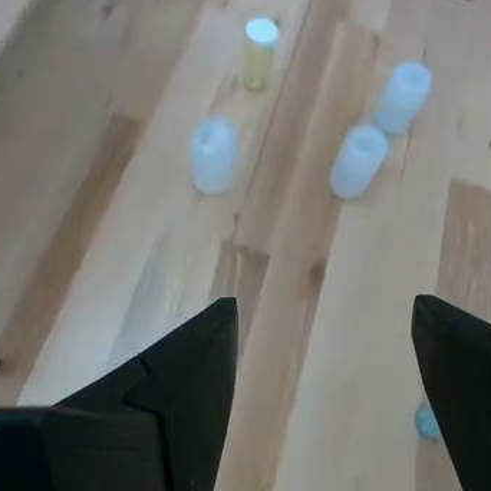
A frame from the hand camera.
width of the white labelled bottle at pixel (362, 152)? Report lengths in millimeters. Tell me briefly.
Around 31 mm, I'd say.
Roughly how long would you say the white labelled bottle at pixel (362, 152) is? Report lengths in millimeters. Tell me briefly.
Approximately 64 mm.
